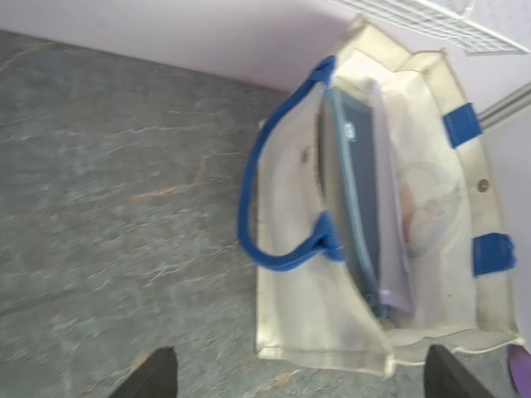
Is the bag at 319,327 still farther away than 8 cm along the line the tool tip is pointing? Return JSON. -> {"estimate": true}
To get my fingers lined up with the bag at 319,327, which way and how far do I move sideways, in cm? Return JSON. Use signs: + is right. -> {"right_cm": 2.3}
